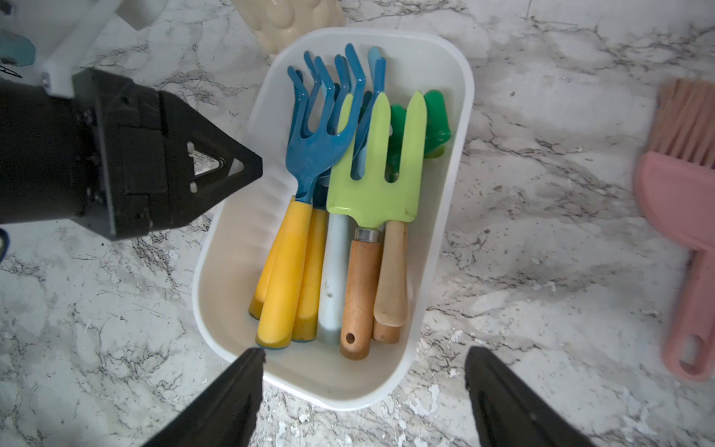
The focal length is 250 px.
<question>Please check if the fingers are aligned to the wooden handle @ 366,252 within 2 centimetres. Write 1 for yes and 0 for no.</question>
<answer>1</answer>
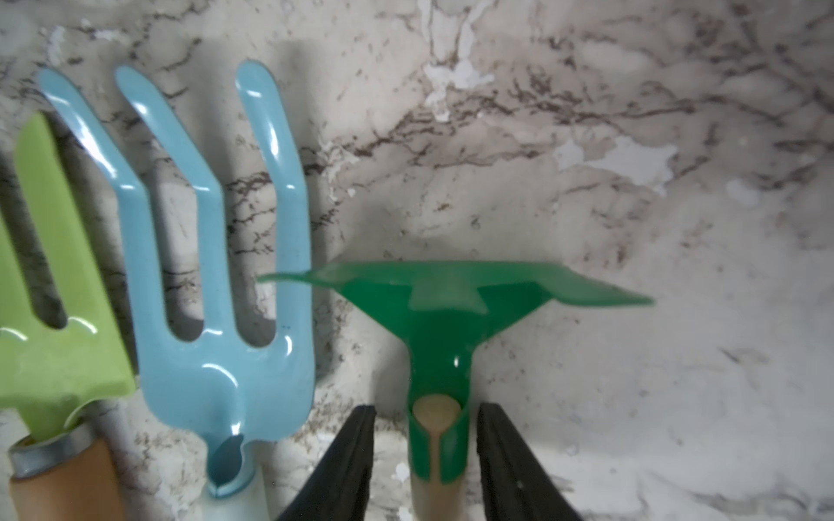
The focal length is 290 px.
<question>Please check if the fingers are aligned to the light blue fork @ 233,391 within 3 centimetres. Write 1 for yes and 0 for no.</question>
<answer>0</answer>
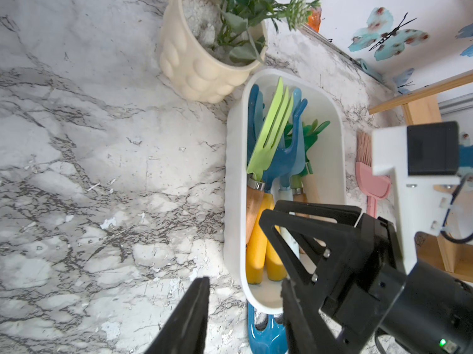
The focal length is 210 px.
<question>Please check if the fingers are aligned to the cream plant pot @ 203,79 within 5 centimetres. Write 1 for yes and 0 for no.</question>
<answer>0</answer>
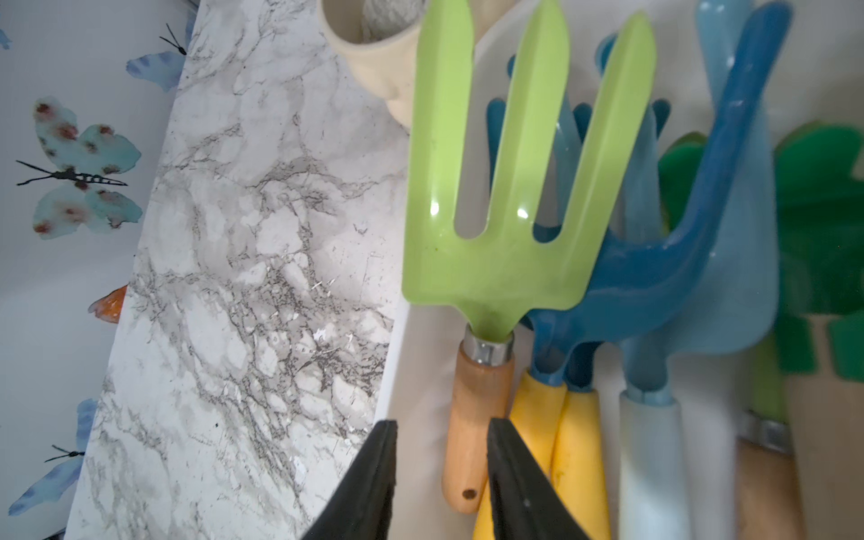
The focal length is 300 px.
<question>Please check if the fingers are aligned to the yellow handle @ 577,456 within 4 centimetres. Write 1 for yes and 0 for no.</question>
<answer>0</answer>
